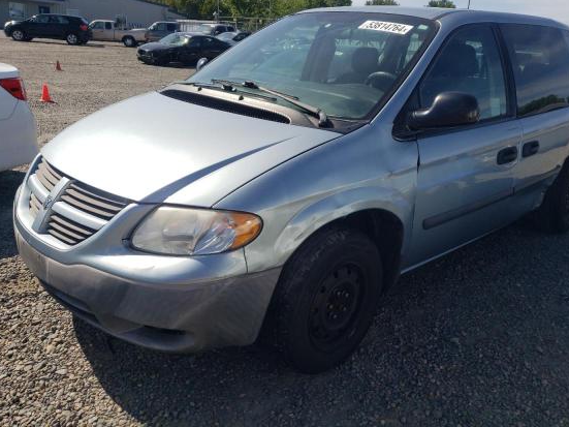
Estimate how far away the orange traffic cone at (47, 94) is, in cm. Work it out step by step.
Endpoints: (44, 82), (51, 103)
Physical size ~ 40.0 cm
Apparent size = sqrt((51 - 44)**2 + (103 - 82)**2) = 22 px
Focal length ~ 540 px
Distance = focal length * physical size / apparent size = 540 * 40.0 / 22 = 981.8 cm
